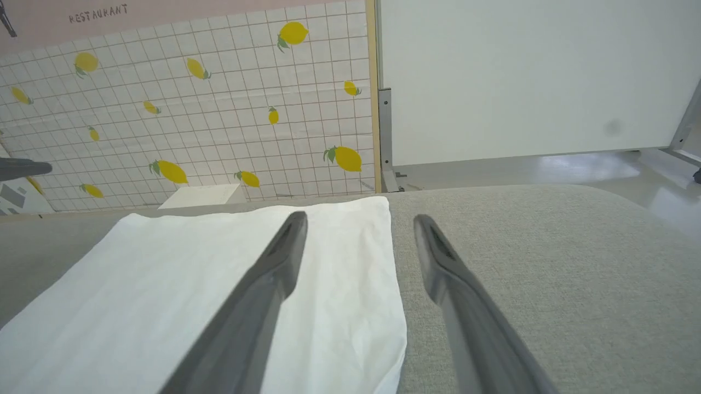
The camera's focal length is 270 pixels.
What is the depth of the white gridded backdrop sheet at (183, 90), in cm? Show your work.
Real size ≈ 49.4 cm
Edge pixels: (179, 22), (190, 185)
Size in the image = √((190 - 179)² + (185 - 22)²) = 163 px
Depth = focal length × real size / size in the image = 270 × 49.4 / 163 = 81.8 cm
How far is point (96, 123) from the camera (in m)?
0.812
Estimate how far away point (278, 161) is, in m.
0.865
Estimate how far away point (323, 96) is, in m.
0.754
